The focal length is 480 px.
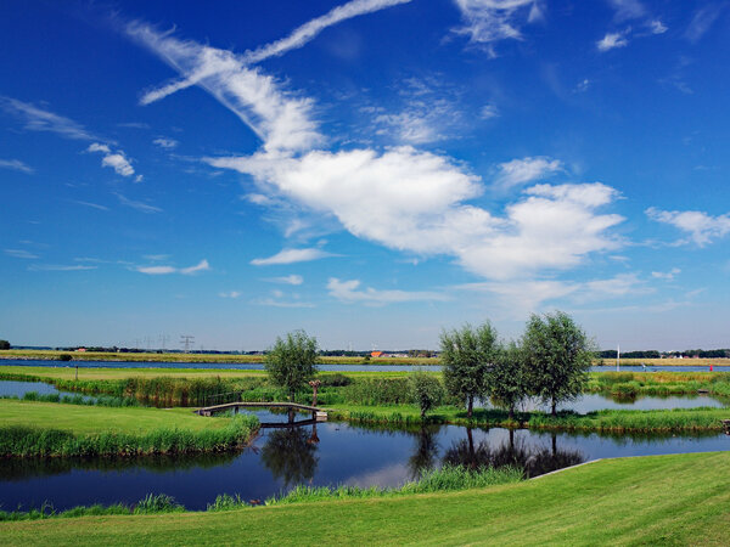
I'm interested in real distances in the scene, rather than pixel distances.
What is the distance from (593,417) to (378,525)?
113 feet

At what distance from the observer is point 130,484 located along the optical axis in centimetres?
2386

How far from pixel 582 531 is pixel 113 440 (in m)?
27.1

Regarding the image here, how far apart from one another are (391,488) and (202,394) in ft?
128

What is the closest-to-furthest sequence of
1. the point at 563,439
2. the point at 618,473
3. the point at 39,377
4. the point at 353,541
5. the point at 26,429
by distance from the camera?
the point at 353,541 < the point at 618,473 < the point at 26,429 < the point at 563,439 < the point at 39,377

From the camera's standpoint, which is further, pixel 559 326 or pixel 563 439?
pixel 559 326

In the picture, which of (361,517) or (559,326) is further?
(559,326)

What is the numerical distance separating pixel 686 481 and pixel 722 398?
6113 cm

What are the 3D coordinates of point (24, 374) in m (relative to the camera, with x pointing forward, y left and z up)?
(79.00, 55.98, -16.72)

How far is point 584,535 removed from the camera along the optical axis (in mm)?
12039

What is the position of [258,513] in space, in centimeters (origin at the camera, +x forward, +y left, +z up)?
(1722, 382, -862)

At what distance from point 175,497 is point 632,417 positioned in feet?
124

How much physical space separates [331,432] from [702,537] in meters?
32.9

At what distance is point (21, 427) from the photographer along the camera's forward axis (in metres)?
28.8

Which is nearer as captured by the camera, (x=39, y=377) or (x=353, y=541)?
(x=353, y=541)

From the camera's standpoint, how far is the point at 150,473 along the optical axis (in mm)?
26047

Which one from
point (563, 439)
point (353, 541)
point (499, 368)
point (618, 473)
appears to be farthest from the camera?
point (499, 368)

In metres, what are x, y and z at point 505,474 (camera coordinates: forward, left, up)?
(23.89, -7.00, -10.02)

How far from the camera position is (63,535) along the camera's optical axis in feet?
46.7

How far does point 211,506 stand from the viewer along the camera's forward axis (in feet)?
65.5

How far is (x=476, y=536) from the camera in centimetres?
1355

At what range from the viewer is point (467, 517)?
16234 mm

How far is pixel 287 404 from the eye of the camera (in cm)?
4875
